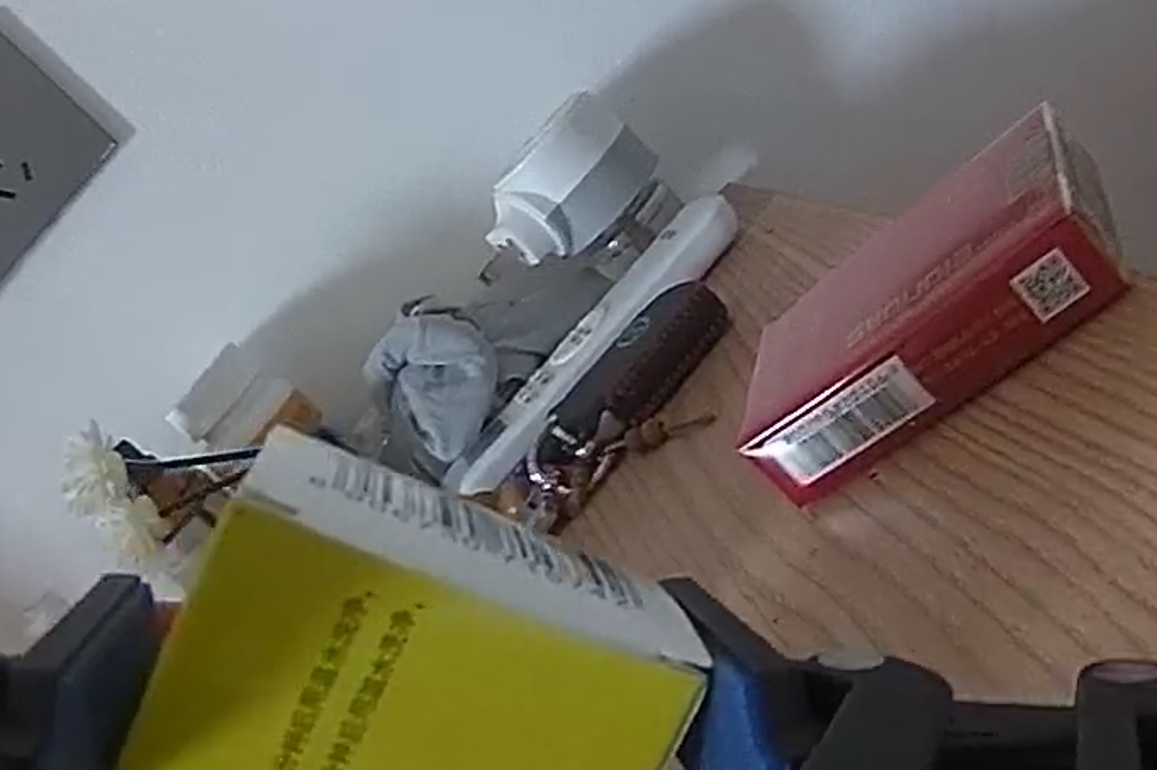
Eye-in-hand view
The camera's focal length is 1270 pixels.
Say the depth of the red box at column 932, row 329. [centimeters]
Roughly 22.4 cm.
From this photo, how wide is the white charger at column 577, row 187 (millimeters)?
Roughly 44 mm.
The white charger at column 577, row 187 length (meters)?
Roughly 0.067 m.
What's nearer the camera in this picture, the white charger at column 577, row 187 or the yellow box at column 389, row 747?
The yellow box.
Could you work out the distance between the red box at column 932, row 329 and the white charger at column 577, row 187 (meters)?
Roughly 0.263 m.
